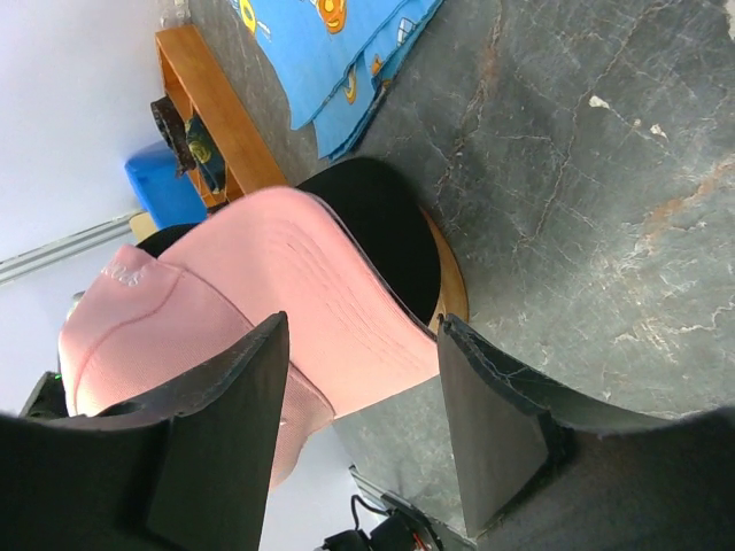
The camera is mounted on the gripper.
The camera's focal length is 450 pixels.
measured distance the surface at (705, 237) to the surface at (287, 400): 0.199m.
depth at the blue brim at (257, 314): Can't see any blue brim.
